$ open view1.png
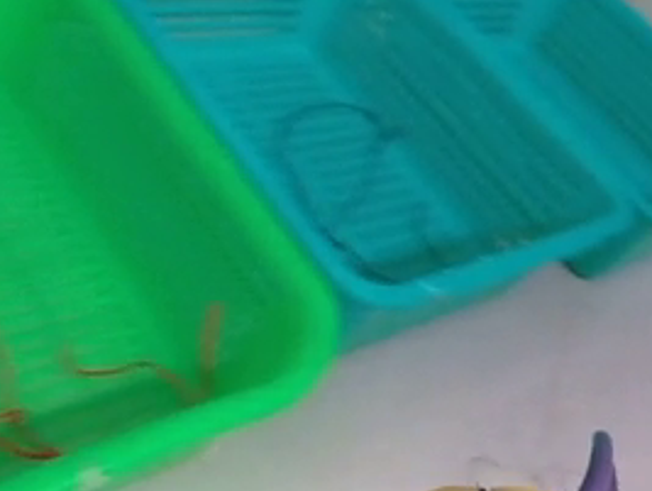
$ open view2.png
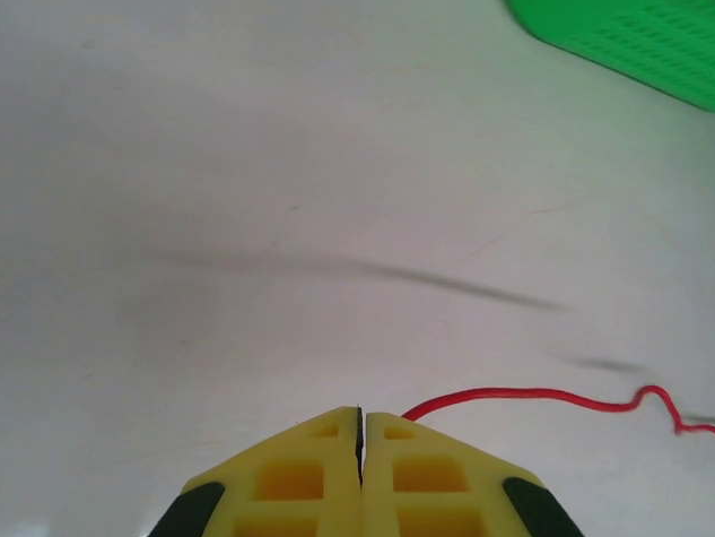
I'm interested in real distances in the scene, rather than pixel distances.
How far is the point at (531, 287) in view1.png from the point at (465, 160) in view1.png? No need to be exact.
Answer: My estimate is 11cm.
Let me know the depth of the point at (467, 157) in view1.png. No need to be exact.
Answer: I'd say 71cm.
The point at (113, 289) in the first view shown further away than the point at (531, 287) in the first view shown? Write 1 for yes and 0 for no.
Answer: 0
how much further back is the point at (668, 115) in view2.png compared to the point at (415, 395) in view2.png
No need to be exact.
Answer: By about 8cm.
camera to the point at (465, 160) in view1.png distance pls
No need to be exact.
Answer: 71cm, roughly.
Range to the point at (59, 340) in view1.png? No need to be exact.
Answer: 52cm from the camera.
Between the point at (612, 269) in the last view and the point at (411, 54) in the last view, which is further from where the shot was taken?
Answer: The point at (612, 269) in the last view.
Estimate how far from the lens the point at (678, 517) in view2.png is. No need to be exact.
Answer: Approximately 24cm.
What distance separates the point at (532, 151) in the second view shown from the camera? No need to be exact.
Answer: Its depth is about 22cm.
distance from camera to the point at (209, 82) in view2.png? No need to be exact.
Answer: It's roughly 16cm from the lens.
